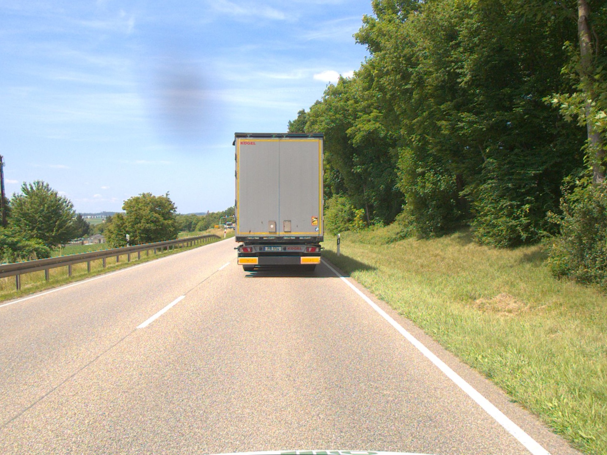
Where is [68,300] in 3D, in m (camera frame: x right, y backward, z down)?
(-5.27, -13.65, 1.55)

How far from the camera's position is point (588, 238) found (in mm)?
13496

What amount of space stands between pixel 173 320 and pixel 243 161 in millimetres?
7800

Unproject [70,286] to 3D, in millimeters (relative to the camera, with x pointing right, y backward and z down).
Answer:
(-6551, -17178, 1596)

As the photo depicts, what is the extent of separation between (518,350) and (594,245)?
7593 millimetres

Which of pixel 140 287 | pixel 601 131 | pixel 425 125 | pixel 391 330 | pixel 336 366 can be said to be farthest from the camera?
pixel 425 125

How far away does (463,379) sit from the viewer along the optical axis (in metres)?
6.22

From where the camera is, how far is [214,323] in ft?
31.2

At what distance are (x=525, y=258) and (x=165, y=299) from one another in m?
12.2

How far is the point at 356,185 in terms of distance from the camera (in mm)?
54249

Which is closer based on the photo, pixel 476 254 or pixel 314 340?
pixel 314 340

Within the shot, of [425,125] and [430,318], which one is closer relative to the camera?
[430,318]

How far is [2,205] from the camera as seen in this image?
48575 millimetres

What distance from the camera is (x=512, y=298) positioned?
1380 centimetres

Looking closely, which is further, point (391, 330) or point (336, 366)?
point (391, 330)

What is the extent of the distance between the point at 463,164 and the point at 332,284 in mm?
13692

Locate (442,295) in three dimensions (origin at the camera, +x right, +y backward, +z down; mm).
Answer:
(3022, -13396, 1414)

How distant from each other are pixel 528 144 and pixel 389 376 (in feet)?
62.3

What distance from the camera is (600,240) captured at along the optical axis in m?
12.9

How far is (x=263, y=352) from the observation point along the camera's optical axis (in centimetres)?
732

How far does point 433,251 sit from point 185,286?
53.3 ft

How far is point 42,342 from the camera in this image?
27.5 ft

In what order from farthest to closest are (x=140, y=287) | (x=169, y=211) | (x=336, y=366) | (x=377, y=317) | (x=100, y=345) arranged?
(x=169, y=211), (x=140, y=287), (x=377, y=317), (x=100, y=345), (x=336, y=366)
